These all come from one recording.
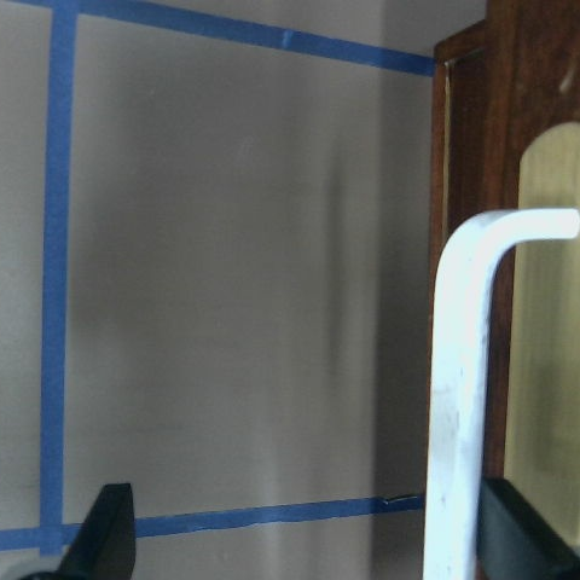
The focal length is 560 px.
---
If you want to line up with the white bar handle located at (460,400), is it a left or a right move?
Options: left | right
right
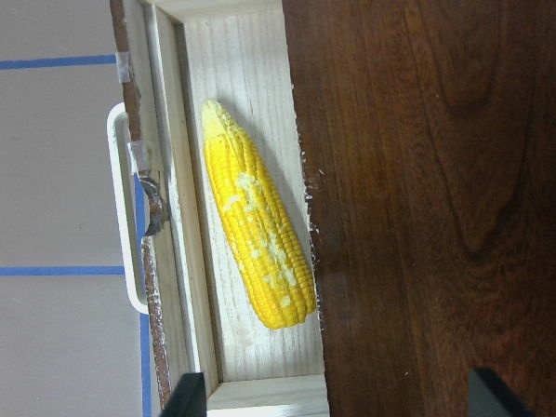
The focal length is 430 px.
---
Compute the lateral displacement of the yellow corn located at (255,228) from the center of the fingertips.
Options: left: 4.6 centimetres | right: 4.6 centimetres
left: 4.6 centimetres
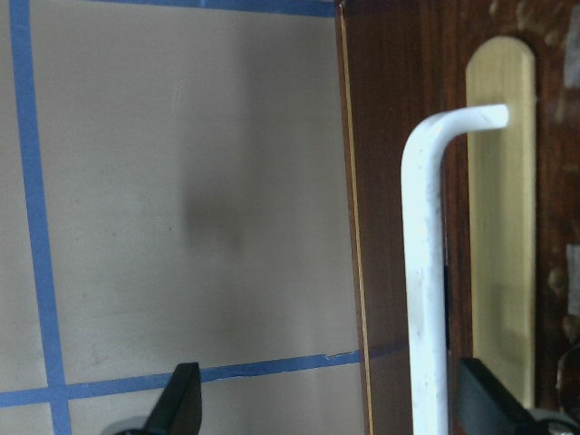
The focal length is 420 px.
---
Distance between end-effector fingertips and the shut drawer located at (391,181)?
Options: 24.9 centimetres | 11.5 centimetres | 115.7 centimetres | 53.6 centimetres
11.5 centimetres
